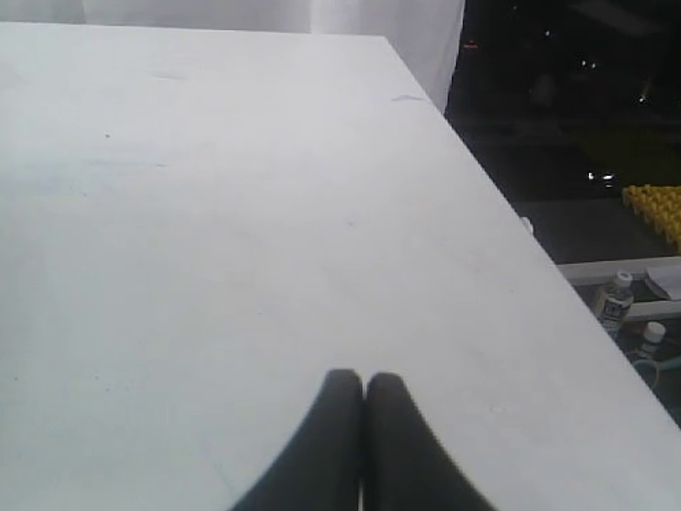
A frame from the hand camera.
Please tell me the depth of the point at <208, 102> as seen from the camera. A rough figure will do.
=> The distance from the camera to the point at <208, 102> is 58 centimetres.
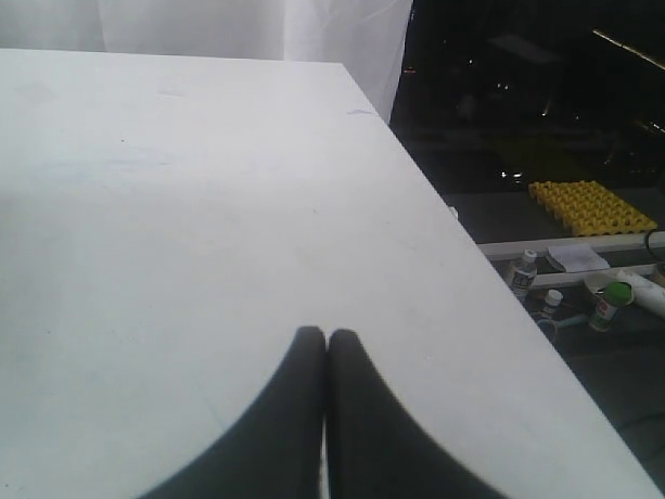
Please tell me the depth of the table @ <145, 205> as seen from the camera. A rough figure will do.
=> The distance from the camera to the table @ <145, 205> is 43 centimetres.
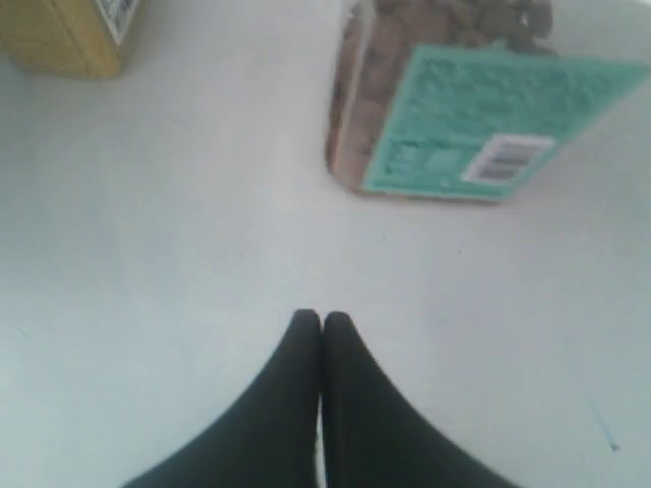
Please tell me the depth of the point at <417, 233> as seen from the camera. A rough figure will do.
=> The distance from the camera to the point at <417, 233> is 24 centimetres.
